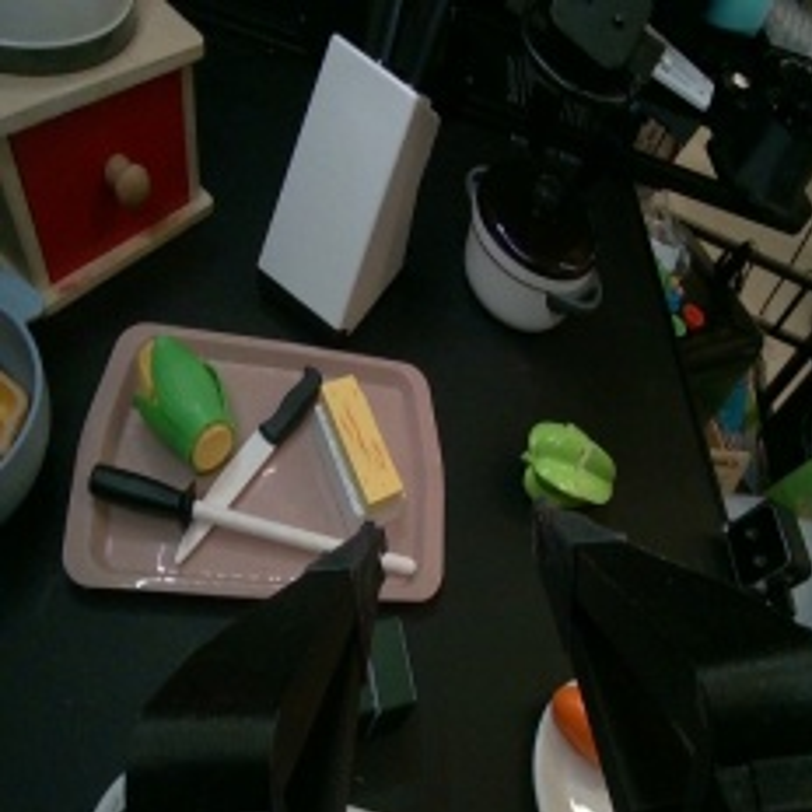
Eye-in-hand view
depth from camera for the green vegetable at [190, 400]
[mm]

342 millimeters

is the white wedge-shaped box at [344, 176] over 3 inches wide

yes

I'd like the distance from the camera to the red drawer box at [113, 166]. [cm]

37.5 centimeters

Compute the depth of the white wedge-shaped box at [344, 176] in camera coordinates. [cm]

40.5 centimeters

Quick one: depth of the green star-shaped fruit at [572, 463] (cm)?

41.5 centimeters

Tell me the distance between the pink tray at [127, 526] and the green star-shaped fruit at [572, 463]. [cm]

30.2 centimeters

